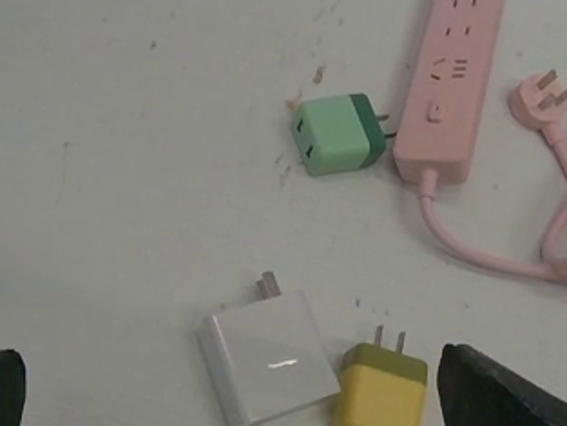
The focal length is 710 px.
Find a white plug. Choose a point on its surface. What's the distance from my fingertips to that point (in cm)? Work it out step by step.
Where the fingertips would meet: pixel (233, 358), depth ≈ 14.8 cm
White plug: pixel (270, 370), depth ≈ 33.9 cm
Ahead = object depth − fingertip depth = 33.9 − 14.8 = 19.1 cm
Right of the fingertips ≈ 0.7 cm
Down from the fingertips ≈ 3.7 cm
Total distance = √(ahead² + right² + down²) = √(19.1² + 0.7² + 3.7²) = 19.5 cm
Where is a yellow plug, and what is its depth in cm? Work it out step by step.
Pixel: (383, 381)
Edge pixels: (342, 379), (425, 395)
Span in the image = √((425 − 342)² + (395 − 379)²) = 85 px
True span ≈ 4.3 cm
Depth = focal length × true span ÷ span in the image = 710 × 4.3 ÷ 85 = 35.9 cm
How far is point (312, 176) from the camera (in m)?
0.423
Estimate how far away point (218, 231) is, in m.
0.391
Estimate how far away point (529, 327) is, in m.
0.422
